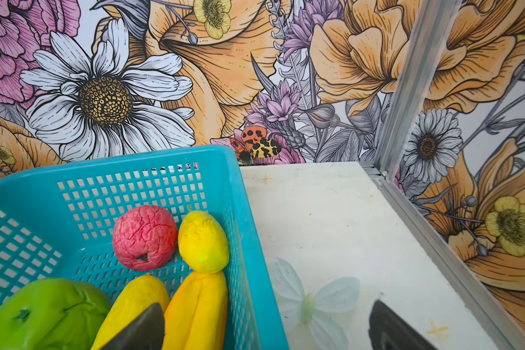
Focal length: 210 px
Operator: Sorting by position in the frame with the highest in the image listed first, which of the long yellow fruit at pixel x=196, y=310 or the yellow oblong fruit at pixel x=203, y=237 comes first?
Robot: The yellow oblong fruit.
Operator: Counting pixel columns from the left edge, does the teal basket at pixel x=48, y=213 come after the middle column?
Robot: No.
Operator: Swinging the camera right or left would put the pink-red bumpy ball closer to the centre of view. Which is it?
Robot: Left.
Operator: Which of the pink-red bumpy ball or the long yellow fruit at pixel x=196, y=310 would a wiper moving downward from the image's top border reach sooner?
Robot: The pink-red bumpy ball.
